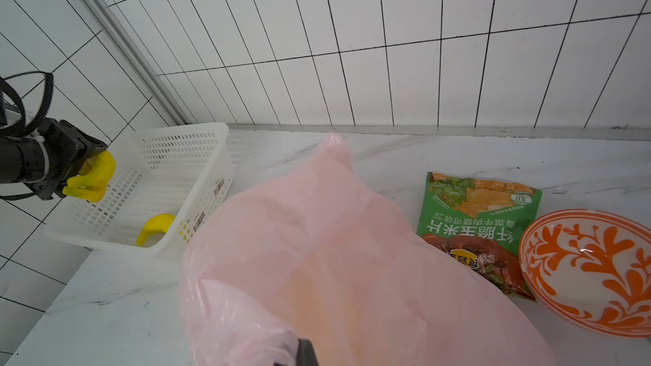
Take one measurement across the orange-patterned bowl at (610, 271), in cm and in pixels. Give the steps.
True span ~ 10.4 cm
Opposite edges: (593, 329), (626, 218)
Span in pixels = sqrt((626 - 593)**2 + (329 - 218)**2) = 116 px
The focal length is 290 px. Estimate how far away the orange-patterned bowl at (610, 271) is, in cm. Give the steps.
Distance from the camera = focal length * true span / span in pixels = 290 * 10.4 / 116 = 26.0 cm
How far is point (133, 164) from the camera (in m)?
0.692
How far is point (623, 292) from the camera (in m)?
0.269
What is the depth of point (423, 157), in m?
0.465
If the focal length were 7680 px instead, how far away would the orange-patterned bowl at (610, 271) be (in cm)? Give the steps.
Distance from the camera = focal length * true span / span in pixels = 7680 * 10.4 / 116 = 688.6 cm
